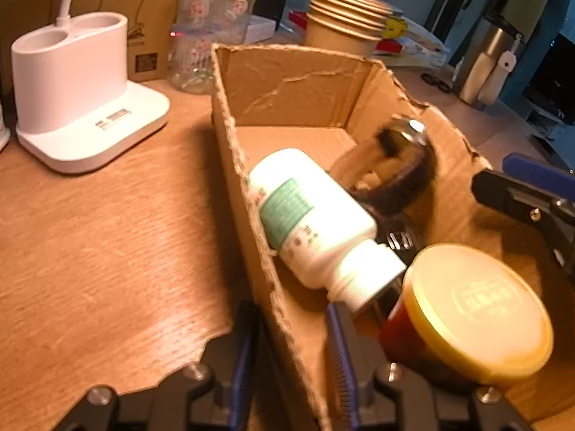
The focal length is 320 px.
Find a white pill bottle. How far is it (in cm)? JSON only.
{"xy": [316, 225], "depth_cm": 12.7}
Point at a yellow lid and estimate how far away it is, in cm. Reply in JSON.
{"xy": [470, 308], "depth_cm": 8.0}
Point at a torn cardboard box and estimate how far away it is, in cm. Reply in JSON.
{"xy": [310, 100], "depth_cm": 22.7}
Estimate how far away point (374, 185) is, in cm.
16.5
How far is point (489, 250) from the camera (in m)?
0.143
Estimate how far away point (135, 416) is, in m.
0.065
